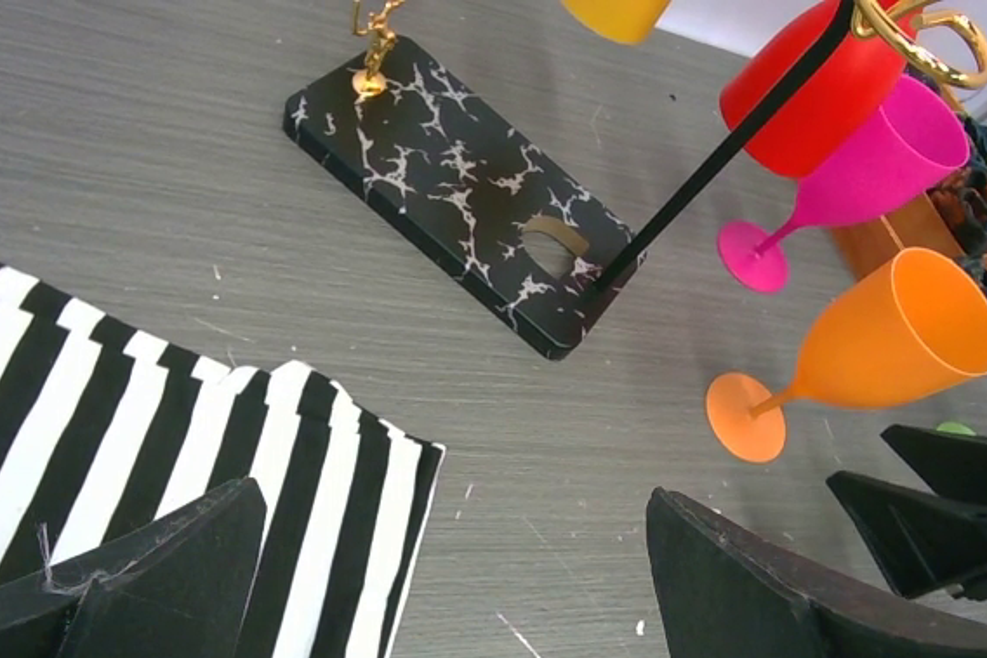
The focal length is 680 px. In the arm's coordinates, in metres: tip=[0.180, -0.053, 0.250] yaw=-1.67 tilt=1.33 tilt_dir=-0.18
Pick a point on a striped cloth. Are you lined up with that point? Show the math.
Striped cloth: at (65, 426)
Spot straight below the gripper: (310, 632)
Error right in the picture ≈ -0.135 m
Error up in the picture ≈ 0.094 m
Picture right, in the arm's axes = (cos(yaw), sin(yaw)) = (cos(-1.67), sin(-1.67)) = (-0.099, -0.995)
Picture up, in the arm's axes = (-sin(yaw), cos(yaw)) = (0.995, -0.099)
Move = error right * picture right + error up * picture up = -0.135 * (-0.099, -0.995) + 0.094 * (0.995, -0.099) = (0.107, 0.125) m
Target = tip + move = (0.180, -0.053) + (0.107, 0.125) = (0.287, 0.072) m
Length of the move = sqrt(0.107^2 + 0.125^2) = 0.165 m
Lined up (within 0.02 m)? 0.165 >= 0.02, so no
